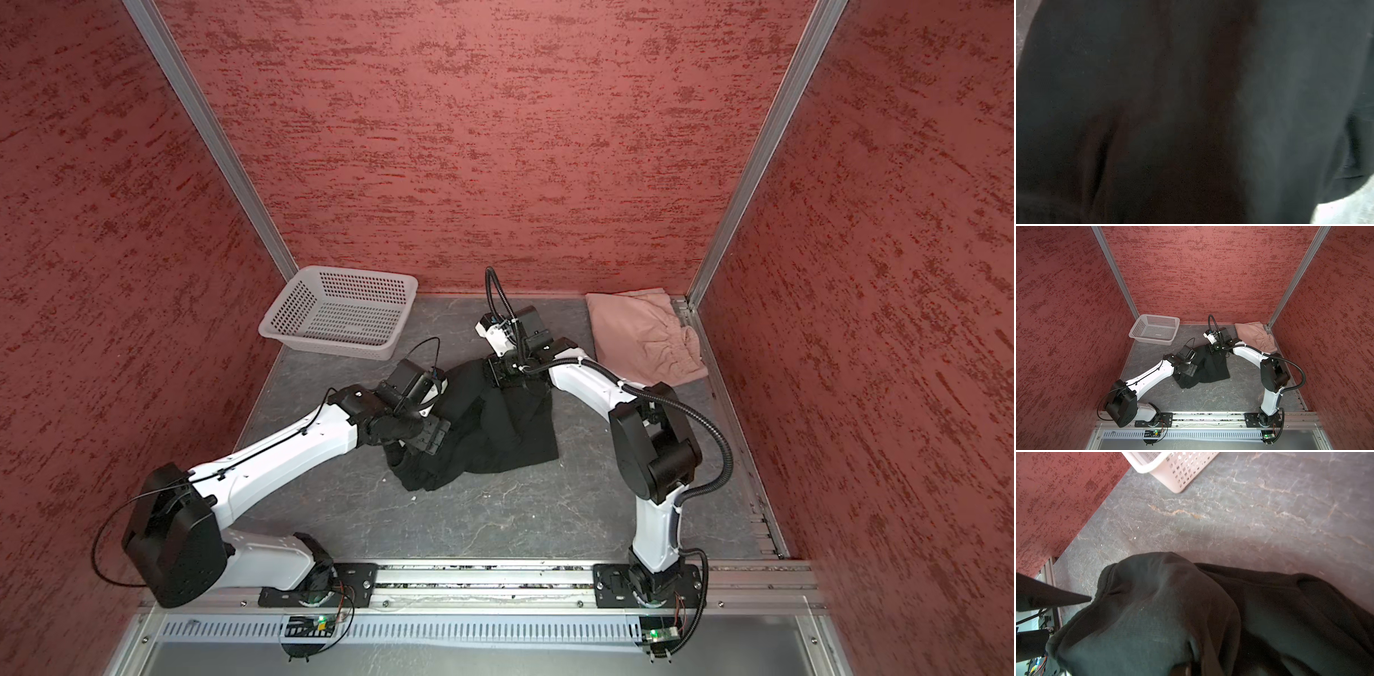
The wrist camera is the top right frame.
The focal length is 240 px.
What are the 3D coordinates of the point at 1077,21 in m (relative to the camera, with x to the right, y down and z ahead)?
(-0.062, -0.045, 0.130)

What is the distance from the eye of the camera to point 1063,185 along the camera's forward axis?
0.413 ft

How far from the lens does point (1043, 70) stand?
0.130m

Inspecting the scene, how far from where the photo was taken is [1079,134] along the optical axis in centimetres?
12.9

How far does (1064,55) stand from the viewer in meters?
0.130

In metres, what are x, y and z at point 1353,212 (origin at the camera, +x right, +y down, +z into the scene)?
(0.141, 0.083, 0.201)

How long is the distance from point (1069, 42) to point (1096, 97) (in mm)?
31

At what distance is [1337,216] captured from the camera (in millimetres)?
200

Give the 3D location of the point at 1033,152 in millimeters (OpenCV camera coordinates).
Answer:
(-84, 20, 127)

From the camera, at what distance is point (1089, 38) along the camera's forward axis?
0.130 meters

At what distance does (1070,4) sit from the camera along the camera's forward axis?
13.0 centimetres

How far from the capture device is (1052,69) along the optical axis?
130mm

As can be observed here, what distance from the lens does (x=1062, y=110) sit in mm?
129
